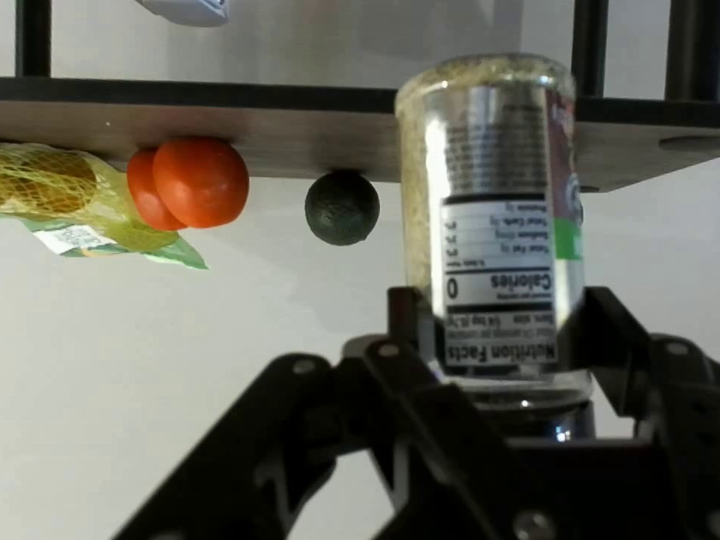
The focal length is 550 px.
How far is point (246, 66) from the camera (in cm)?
66.7
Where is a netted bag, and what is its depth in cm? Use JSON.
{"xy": [40, 184], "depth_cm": 40.6}
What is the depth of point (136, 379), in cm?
70.5
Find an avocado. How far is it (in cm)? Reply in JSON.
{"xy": [340, 197], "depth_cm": 46.5}
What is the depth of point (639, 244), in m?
0.656
